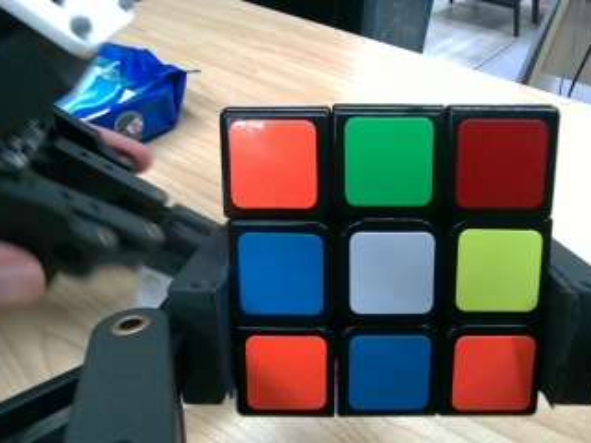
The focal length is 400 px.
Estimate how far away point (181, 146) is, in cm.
30.1
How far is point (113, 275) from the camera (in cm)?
20.5
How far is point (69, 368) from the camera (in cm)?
16.7
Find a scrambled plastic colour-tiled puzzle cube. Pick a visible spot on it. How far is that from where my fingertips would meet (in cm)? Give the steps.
Where the fingertips would meet: pixel (372, 244), depth ≈ 11.2 cm
Scrambled plastic colour-tiled puzzle cube: pixel (388, 196), depth ≈ 7.3 cm
Ahead = object depth - fingertip depth = 7.3 - 11.2 = -3.9 cm
Right of the fingertips ≈ 0.0 cm
Down from the fingertips ≈ -1.1 cm
Straight-line distance = √(ahead² + right² + down²) = √((-3.9)² + 0.0² + (-1.1)²) = 4.1 cm
